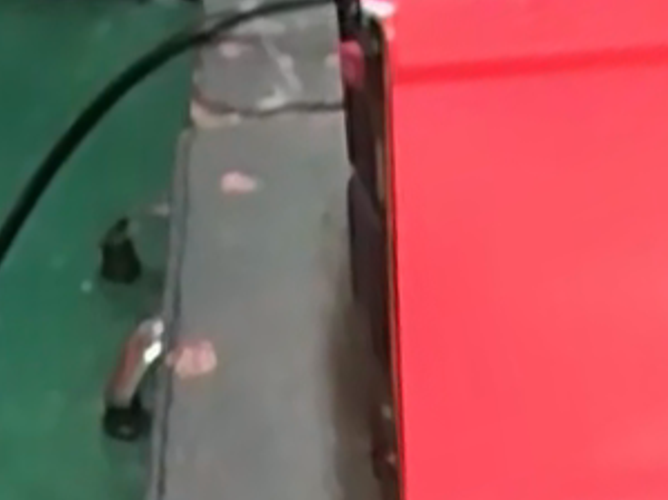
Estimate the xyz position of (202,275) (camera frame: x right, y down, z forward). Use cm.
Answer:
(-4.6, 0.9, 55.7)

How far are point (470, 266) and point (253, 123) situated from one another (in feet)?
0.769

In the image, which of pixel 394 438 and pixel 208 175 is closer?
pixel 394 438

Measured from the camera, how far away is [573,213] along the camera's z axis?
425 millimetres

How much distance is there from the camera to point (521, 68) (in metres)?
0.386

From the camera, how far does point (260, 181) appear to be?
0.604 meters

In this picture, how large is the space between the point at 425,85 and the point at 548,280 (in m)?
0.082

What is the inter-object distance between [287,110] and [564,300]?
0.748 feet

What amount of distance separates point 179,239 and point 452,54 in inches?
8.15

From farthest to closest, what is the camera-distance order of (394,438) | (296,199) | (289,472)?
(296,199) > (289,472) > (394,438)

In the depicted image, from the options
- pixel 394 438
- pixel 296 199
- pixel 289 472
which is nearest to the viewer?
pixel 394 438

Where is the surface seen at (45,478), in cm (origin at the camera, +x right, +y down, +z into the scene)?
(-26.8, 21.3, 149.2)

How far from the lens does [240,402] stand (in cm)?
52.0

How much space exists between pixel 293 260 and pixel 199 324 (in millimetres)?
52

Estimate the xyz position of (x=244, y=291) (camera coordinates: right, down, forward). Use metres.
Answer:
(-0.031, 0.015, 0.565)

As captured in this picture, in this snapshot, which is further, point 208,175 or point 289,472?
point 208,175

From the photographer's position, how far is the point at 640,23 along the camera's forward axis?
386 millimetres

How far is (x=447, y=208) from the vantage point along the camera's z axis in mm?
411

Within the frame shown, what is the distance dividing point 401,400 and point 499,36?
0.356ft

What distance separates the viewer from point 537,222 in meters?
0.423

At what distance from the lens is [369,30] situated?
1.340 ft

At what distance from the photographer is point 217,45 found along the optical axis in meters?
0.668
